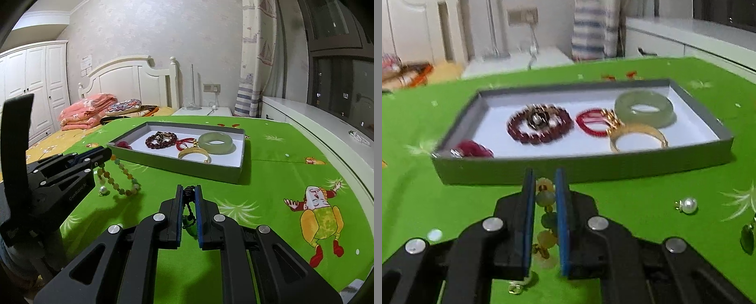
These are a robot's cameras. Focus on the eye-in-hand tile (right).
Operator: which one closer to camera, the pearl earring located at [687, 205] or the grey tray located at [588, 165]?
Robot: the pearl earring
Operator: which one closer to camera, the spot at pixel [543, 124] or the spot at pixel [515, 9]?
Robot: the spot at pixel [543, 124]
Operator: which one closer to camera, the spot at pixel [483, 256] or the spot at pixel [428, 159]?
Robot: the spot at pixel [483, 256]
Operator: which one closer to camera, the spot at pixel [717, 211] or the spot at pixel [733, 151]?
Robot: the spot at pixel [717, 211]
